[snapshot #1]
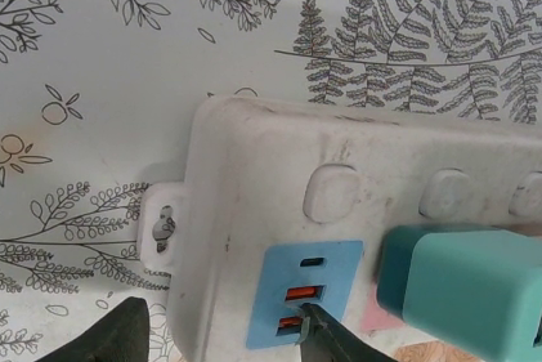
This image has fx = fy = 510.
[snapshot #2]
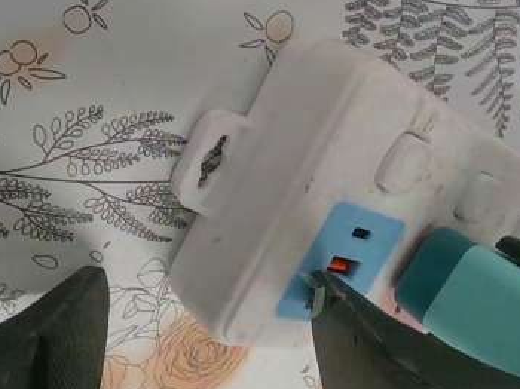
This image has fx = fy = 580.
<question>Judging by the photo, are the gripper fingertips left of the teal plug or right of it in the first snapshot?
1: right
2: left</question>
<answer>2</answer>
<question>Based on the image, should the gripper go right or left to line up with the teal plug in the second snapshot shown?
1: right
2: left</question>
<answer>1</answer>
